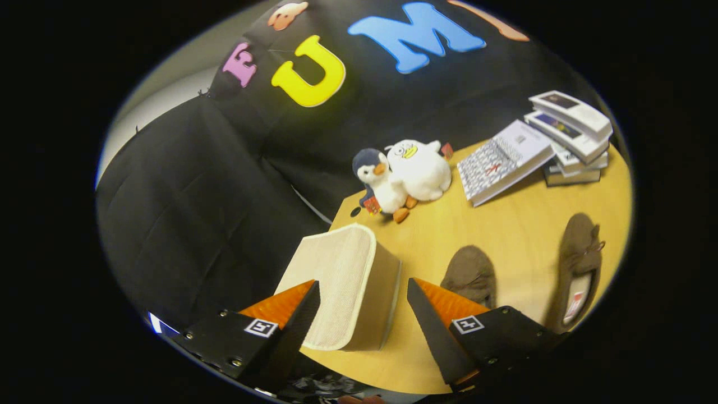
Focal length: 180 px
Prompt: Please report the distance between the lens and the wooden table at (505, 235). Give it in metres.
Response: About 0.273 meters

Prompt: Is the spot at (339, 83) or is the spot at (376, 72) the farther one from the camera?
Response: The spot at (339, 83)

Prompt: Can you estimate how far the penguin at (378, 182) is from the wooden table at (505, 235)? Give it in metres.
Response: About 0.342 meters

Prompt: Which is the far one, the spot at (286, 201) or the penguin at (378, 182)?
Response: The spot at (286, 201)

Prompt: Please tell me the depth of the spot at (279, 88) as seen from the camera. Give it in metres.
Response: About 0.535 meters

